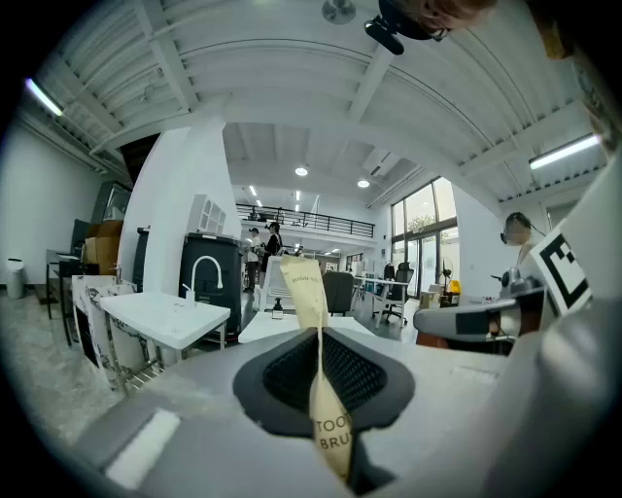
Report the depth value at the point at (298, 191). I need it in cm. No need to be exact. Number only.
612

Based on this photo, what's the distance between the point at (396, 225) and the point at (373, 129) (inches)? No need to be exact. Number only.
210

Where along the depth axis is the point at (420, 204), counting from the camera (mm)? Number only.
4552

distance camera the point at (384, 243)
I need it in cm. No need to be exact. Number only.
590

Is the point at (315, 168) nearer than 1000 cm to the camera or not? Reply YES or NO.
YES

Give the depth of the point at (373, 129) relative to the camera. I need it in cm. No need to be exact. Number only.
125

